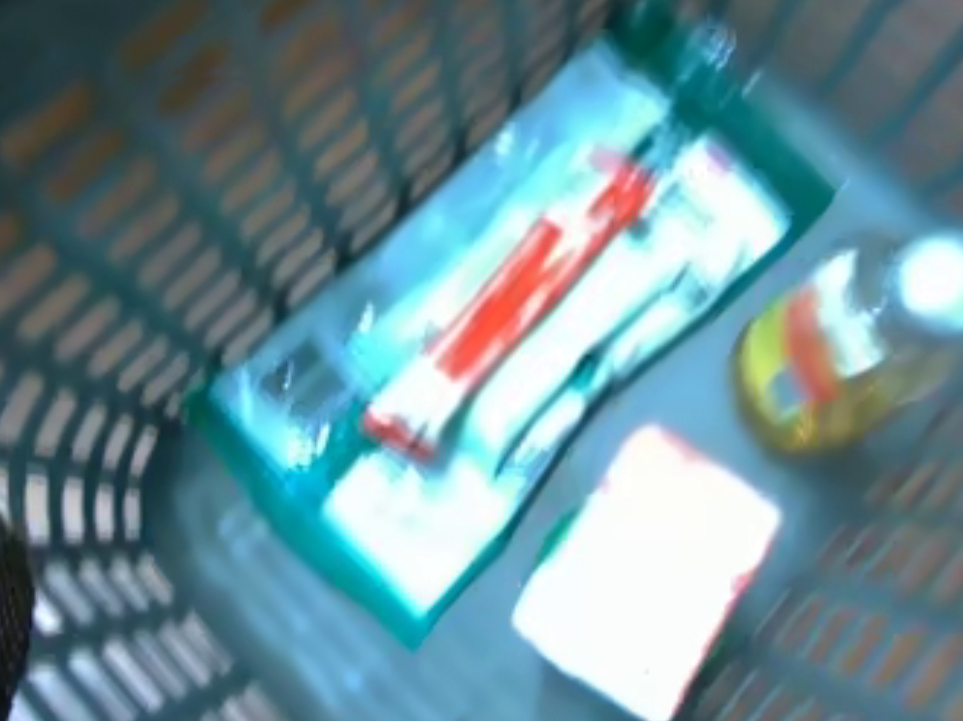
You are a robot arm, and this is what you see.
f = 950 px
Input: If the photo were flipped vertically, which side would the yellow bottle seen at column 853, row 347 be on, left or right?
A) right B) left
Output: A
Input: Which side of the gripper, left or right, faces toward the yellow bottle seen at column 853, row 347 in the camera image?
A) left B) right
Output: B
